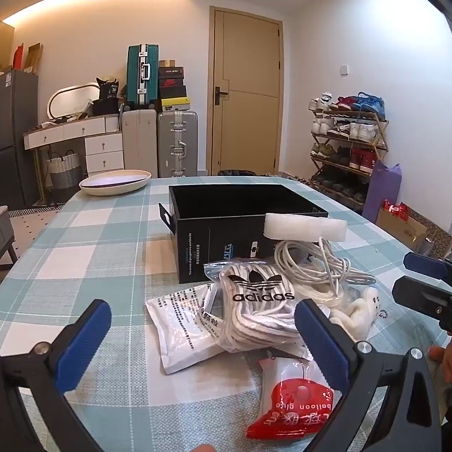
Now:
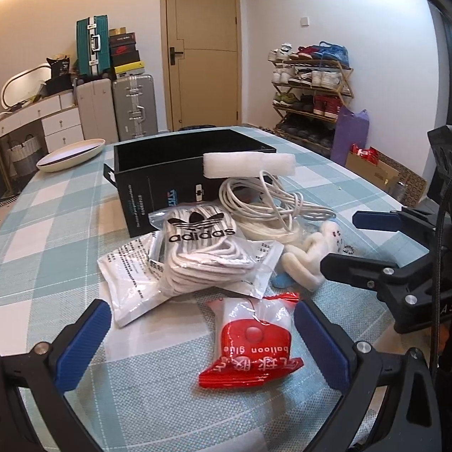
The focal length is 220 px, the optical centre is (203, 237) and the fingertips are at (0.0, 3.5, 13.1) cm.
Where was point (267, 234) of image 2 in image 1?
[316, 297]
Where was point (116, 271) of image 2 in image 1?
[167, 317]
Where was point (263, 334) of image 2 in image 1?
[310, 392]
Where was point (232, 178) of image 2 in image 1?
[290, 240]
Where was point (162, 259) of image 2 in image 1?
[218, 313]
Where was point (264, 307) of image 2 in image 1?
[312, 368]
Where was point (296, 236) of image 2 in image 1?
[341, 301]
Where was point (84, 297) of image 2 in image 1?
[128, 338]
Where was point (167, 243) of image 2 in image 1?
[229, 300]
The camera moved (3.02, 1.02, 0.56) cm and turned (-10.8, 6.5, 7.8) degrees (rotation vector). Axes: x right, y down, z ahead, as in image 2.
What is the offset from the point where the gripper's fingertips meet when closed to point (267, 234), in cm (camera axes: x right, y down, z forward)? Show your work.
Match in image 1: (316, 297)
Lens distortion: too large to triangulate
Depth by eye ~ 19.1 cm
Right of the camera = (x - centre x) * depth / focal length = (267 - 203) * 19.1 / 220 = 5.6 cm
Down from the camera = (y - centre y) * depth / focal length = (234 - 237) * 19.1 / 220 = -0.3 cm
Offset = (right, down, depth) - fingertips = (5.6, -0.3, 19.1) - (0.0, 3.5, 13.1) = (5.6, -3.8, 6.0) cm
If I closed now, would that point be between the fingertips? no
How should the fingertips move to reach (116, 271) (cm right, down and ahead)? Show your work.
Match in image 1: (167, 317)
Lens distortion: too large to triangulate
Depth by eye ~ 17.3 cm
Right of the camera ~ -7.4 cm
Down from the camera ~ 2.9 cm
Offset = (right, down, depth) - fingertips = (-7.4, 2.9, 17.3) - (0.0, 3.5, 13.1) = (-7.4, -0.6, 4.2) cm
If I closed now, would that point be between the fingertips? no
